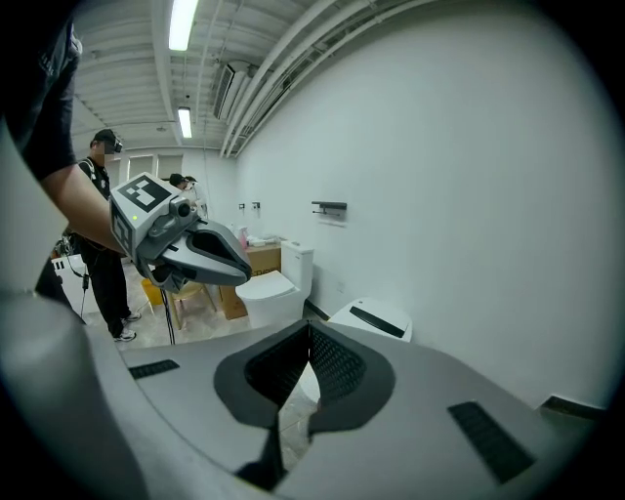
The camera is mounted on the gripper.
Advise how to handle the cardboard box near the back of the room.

Clear off anything on top first, then lift from underneath.

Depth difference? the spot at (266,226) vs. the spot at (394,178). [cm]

158.6 cm.

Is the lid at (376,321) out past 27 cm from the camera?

Yep.

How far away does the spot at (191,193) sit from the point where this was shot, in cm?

170.7 cm.

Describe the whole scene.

A fisheye view shows a white-walled room with exposed ceiling pipes and strip lights. A grey gripper with black textured jaws fills the foreground, and an arm with a second gripper device bearing black-and-white markers reaches in from the left. Behind it are a white toilet, a cardboard box and a few people, one wearing a dark cap.

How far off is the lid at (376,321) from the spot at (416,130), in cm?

105.6 cm.

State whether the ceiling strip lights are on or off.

On

